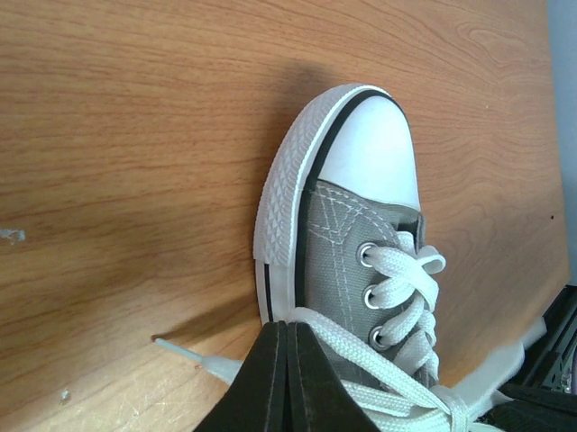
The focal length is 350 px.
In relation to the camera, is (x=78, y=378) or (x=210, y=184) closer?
(x=78, y=378)

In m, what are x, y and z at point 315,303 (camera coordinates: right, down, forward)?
(0.011, 0.031, 0.127)

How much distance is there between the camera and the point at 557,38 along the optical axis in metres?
0.551

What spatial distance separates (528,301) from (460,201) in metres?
0.209

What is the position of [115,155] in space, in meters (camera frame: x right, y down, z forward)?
(-0.056, -0.021, 0.117)

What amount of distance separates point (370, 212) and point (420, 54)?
184mm

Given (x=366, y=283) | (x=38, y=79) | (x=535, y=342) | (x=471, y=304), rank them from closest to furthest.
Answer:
(x=38, y=79) → (x=366, y=283) → (x=471, y=304) → (x=535, y=342)

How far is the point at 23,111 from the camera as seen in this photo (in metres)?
0.101

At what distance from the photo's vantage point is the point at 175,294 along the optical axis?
0.128 m

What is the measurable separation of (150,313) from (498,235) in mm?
341

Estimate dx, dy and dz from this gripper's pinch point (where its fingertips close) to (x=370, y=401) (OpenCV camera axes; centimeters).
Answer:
(2.4, 2.0, 0.8)

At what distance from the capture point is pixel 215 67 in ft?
0.471

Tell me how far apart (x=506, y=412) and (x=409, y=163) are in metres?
0.124

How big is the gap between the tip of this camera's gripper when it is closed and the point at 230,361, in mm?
47

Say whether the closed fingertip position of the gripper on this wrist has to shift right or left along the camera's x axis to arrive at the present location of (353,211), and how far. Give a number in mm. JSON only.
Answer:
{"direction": "right", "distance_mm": 25}

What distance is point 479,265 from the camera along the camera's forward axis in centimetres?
31.0

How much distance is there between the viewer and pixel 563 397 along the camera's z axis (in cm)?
16.3

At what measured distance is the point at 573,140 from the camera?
53.8 centimetres

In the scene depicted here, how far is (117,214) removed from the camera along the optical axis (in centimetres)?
11.6

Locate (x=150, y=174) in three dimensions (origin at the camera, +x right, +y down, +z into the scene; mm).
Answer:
(-48, -15, 124)

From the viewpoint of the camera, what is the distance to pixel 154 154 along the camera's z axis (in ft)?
0.411

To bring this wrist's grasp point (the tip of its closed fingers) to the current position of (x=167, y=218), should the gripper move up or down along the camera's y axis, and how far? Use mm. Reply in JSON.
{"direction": "up", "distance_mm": 34}

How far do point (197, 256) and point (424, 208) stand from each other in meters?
0.177

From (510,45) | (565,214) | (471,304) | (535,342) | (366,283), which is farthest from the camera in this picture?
(565,214)

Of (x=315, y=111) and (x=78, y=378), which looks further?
(x=315, y=111)

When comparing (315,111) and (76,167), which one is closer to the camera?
(76,167)

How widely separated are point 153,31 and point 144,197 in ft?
0.201
